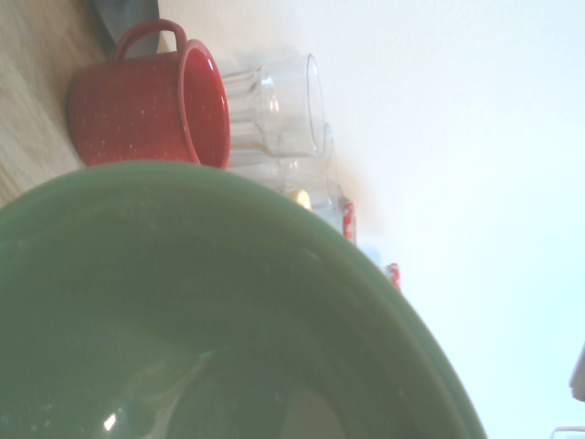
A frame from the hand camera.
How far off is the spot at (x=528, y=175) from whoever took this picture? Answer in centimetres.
About 60.4 cm from the camera.
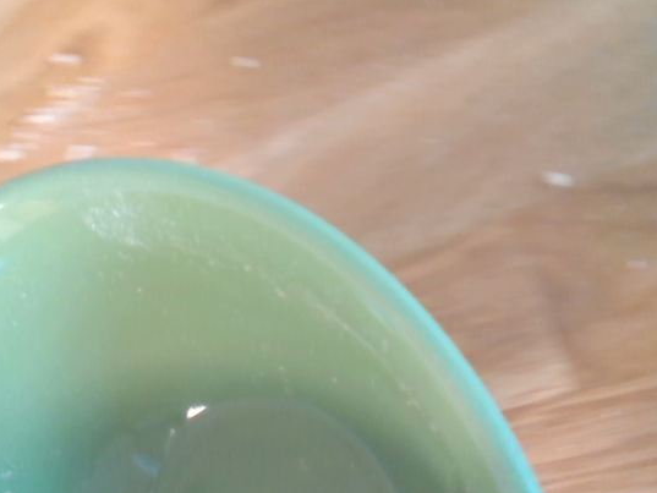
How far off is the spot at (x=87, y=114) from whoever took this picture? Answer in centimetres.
About 26.5 cm from the camera.
